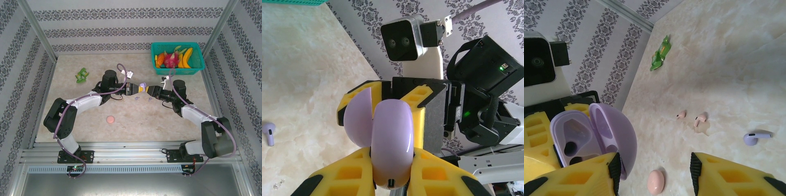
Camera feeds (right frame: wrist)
vertical offset, wrist-cam image, gripper line to the charging case at <590, 135>
Give it in mm.
12 up
From the tips of the fingers, how far forward along the approach axis is the lilac earbud at <755, 138>? Give it in mm.
98
What is the lateral distance, with direction, from the gripper tips to the charging case at <590, 135>? Give it in mm.
39 to the left
Along the gripper's forward direction, how far do the fingertips have left to the charging case at <590, 135>? Give it in mm.
8
Sideways, where's the lilac earbud at <755, 138> compared to the fingertips? Give it in mm.
133 to the right
